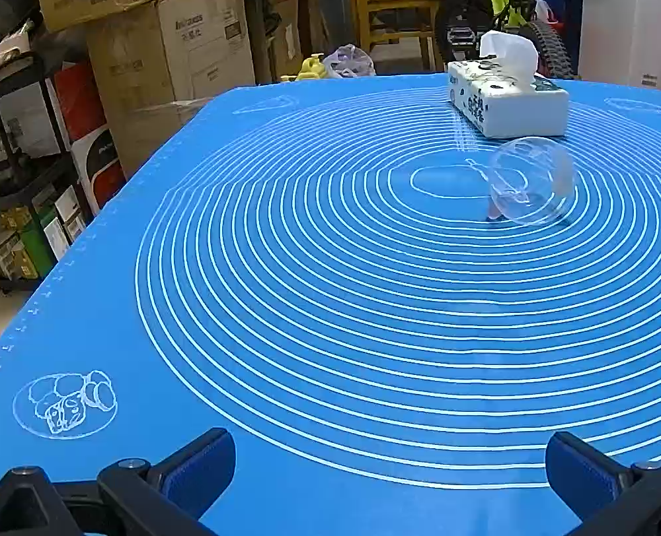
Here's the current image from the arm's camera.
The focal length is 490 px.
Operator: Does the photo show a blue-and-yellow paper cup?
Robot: No
Operator: Find a tissue box. Give the pixel, then the depth in centimeters.
Robot: (509, 101), 44 cm
Operator: Give a pixel on the mat, and its distance along the optical axis in centimeters.
Robot: (82, 296), 34 cm
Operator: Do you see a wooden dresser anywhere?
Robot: No
Operator: What's the distance to pixel (571, 517) from the camera position? Round it.
Robot: 17 cm from the camera.
